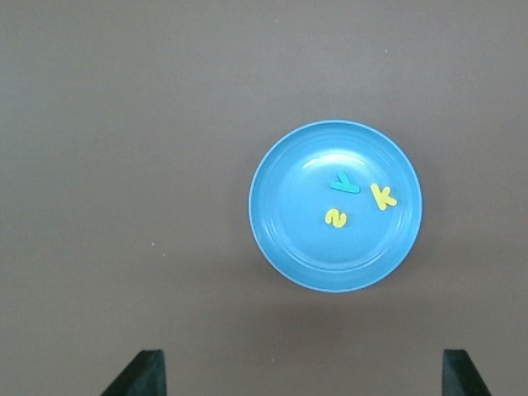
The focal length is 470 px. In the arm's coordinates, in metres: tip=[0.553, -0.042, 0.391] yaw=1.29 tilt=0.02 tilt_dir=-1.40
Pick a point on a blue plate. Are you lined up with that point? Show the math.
Blue plate: pixel (335, 202)
Where the gripper would land: (331, 204)
Gap right in the picture ≈ 0.005 m
Gap up in the picture ≈ 0.003 m
Picture right, in the arm's axes = (cos(yaw), sin(yaw)) = (cos(1.29), sin(1.29)) = (0.277, 0.961)
Picture up, in the arm's axes = (-sin(yaw), cos(yaw)) = (-0.961, 0.277)
Move = gap right × picture right + gap up × picture up = 0.005 × (0.277, 0.961) + 0.003 × (-0.961, 0.277) = (-0.001, 0.006) m
Target = tip + move = (0.553, -0.042) + (-0.001, 0.006) = (0.552, -0.036) m
Length of the move = √((-0.001)² + 0.006²) = 0.006 m
Lined up (within 0.02 m)? 0.006 < 0.02, so yes
